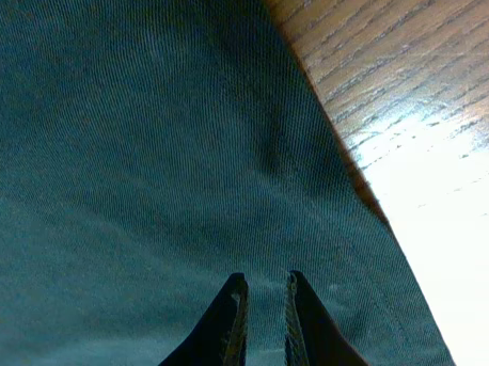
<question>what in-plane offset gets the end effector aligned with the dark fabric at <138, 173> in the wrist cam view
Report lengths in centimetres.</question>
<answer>4.8cm to the left, 1.7cm up</answer>
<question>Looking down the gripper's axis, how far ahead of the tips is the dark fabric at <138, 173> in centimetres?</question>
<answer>roughly 4.5cm</answer>
